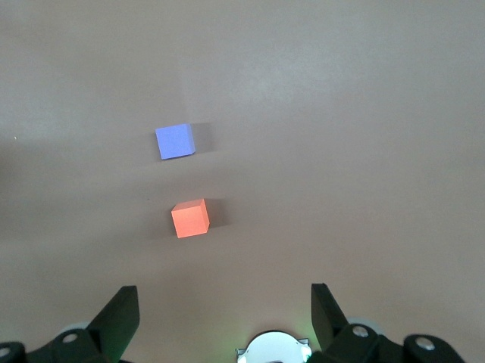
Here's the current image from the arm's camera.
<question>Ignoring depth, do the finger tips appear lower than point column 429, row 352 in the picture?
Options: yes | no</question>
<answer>no</answer>
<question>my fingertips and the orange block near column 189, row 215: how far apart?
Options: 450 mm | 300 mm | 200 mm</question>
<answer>450 mm</answer>
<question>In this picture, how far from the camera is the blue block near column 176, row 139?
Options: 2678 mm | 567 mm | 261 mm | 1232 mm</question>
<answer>567 mm</answer>
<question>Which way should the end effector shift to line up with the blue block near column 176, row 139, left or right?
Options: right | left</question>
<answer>left</answer>
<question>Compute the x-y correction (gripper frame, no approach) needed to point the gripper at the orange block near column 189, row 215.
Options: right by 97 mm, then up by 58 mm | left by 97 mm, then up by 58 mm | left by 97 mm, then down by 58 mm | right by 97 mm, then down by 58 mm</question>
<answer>left by 97 mm, then down by 58 mm</answer>
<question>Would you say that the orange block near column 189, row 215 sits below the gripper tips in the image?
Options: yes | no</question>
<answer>no</answer>
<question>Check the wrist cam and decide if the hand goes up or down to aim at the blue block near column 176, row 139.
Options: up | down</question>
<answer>up</answer>
